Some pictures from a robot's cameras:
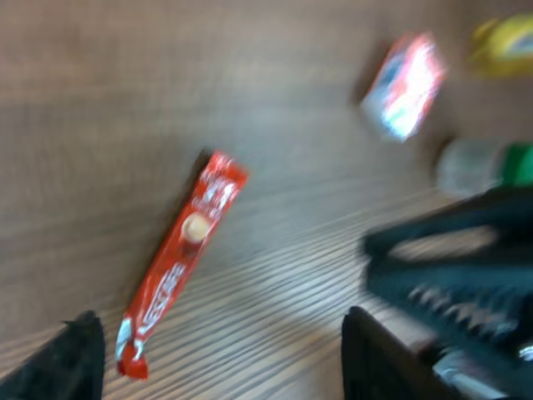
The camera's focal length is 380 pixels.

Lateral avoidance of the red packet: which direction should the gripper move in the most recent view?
Right.

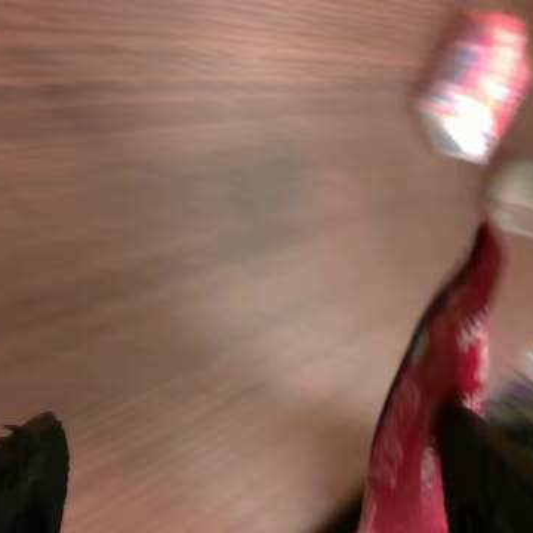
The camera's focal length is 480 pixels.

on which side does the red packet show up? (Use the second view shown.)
Right.

